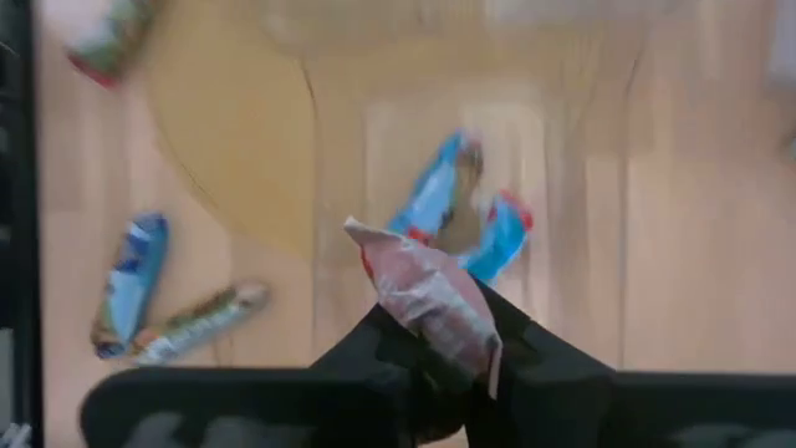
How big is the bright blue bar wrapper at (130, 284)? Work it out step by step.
True size ≈ 12.6 cm
Endpoints: (105, 357), (155, 213)
Apparent size = √((155 - 105)² + (357 - 213)²) = 152 px
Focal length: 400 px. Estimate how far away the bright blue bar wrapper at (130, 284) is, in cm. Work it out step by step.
Distance from the camera = focal length × true size / apparent size = 400 × 12.6 / 152 = 33.2 cm
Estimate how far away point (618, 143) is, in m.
0.280
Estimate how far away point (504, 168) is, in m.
0.293
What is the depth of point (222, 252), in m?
0.333
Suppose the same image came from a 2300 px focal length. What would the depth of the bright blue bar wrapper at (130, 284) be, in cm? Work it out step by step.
Distance from the camera = focal length × true size / apparent size = 2300 × 12.6 / 152 = 190.7 cm
